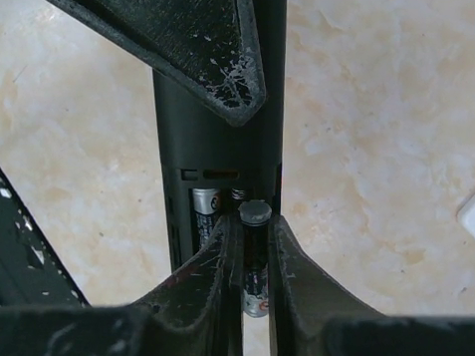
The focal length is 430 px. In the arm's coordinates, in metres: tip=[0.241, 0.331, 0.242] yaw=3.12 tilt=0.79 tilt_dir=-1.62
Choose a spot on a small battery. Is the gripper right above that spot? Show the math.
Small battery: pixel (206, 195)
Where the gripper would land: (253, 165)
Gap right in the image ≈ -0.015 m
Gap up in the image ≈ 0.011 m (as if seen from straight overhead; perspective puts the point's pixel below the landing spot)
Image right, in the arm's axes = (cos(yaw), sin(yaw)) = (cos(3.12), sin(3.12)) = (-1.000, 0.022)
Image up, in the arm's axes = (-sin(yaw), cos(yaw)) = (-0.022, -1.000)
Move = gap right × image right + gap up × image up = -0.015 × (-1.000, 0.022) + 0.011 × (-0.022, -1.000) = (0.015, -0.011) m
Target = tip + move = (0.241, 0.331) + (0.015, -0.011) = (0.256, 0.320) m
Length of the move = √(0.015² + (-0.011)²) = 0.019 m
Lined up (within 0.02 m)? 0.019 < 0.02, so yes
